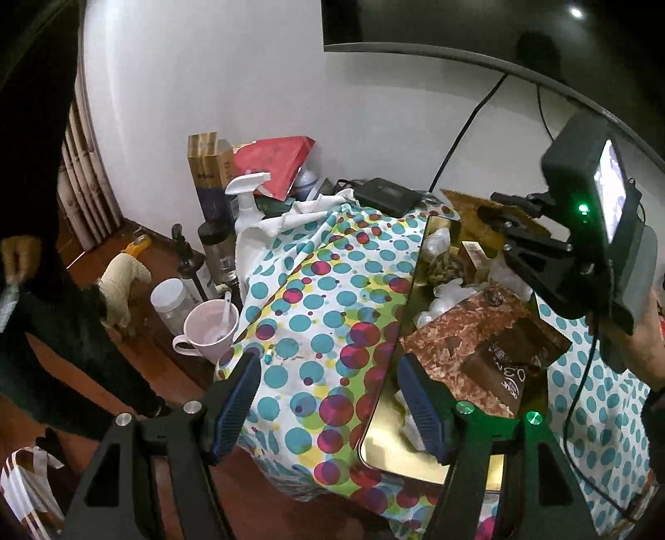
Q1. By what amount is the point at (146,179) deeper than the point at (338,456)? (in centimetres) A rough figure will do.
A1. Approximately 91 cm.

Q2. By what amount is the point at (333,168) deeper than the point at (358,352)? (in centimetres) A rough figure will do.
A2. Approximately 30 cm.

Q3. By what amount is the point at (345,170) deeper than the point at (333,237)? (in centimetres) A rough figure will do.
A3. Approximately 15 cm.

